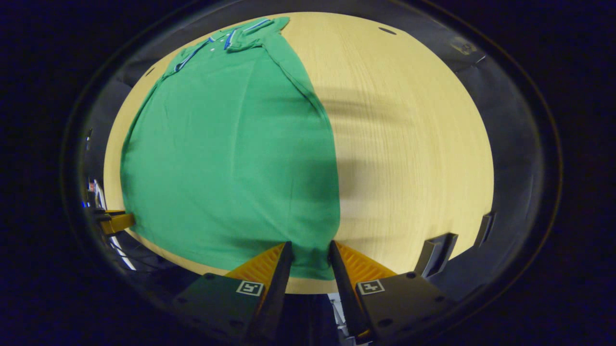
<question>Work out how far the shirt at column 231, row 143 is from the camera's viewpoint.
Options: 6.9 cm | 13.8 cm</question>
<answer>13.8 cm</answer>
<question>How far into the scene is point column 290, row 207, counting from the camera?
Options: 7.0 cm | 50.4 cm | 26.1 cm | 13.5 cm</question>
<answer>13.5 cm</answer>
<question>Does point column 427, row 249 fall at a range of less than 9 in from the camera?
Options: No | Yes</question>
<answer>Yes</answer>
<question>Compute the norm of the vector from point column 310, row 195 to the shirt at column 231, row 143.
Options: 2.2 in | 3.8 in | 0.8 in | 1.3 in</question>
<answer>3.8 in</answer>
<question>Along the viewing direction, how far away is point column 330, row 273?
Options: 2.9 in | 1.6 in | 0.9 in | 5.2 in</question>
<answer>5.2 in</answer>
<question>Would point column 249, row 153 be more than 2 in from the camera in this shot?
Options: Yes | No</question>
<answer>Yes</answer>
